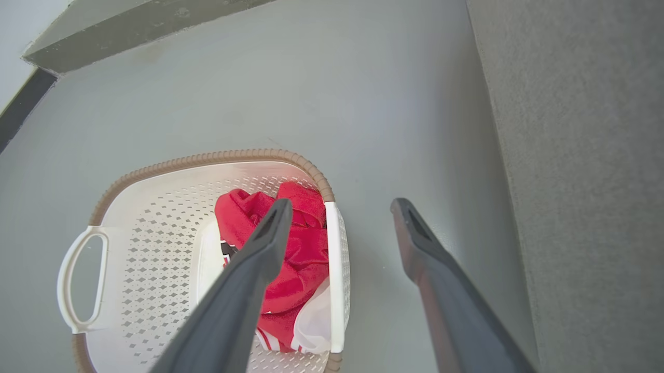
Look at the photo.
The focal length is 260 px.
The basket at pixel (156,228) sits 338 mm from the camera.
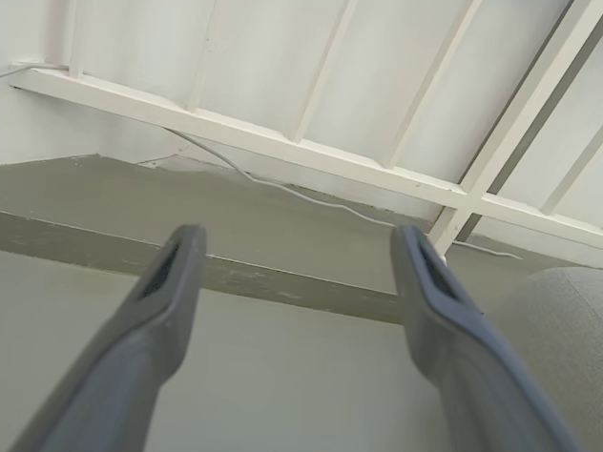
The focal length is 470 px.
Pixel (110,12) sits 749 mm from the camera.
